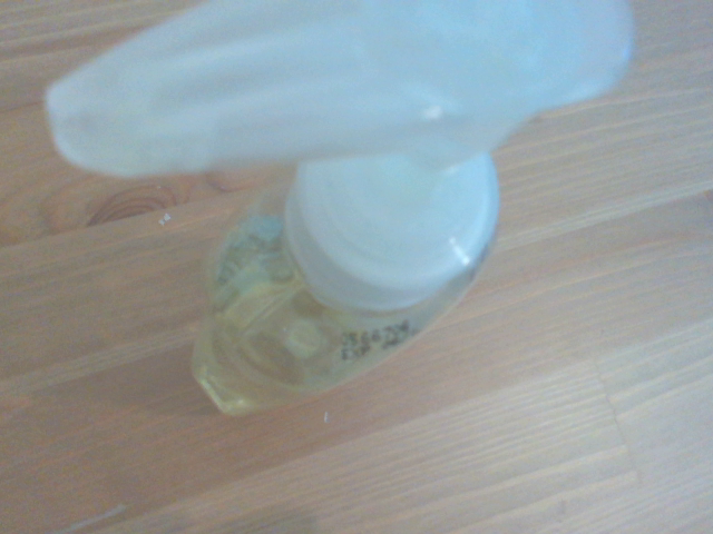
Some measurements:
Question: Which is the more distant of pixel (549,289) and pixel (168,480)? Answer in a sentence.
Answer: In this photo, of pixel (549,289) and pixel (168,480), the more distant one is pixel (549,289).

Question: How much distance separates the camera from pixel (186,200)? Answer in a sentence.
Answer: In camera coordinates, pixel (186,200) has a depth of 23.0 centimeters.

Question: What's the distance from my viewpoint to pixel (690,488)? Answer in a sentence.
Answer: Pixel (690,488) appears at a camera distance of 24.4 centimeters.

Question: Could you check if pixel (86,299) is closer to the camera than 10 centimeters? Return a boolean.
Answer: False

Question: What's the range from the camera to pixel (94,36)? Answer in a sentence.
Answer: Pixel (94,36) is at a depth of 23.3 centimeters.

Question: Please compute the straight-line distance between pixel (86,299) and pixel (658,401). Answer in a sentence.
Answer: As the crow flies, pixel (86,299) to pixel (658,401) is 20.3 centimeters.

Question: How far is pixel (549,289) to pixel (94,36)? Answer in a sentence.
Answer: The distance separating pixel (549,289) and pixel (94,36) is roughly 18.4 centimeters.

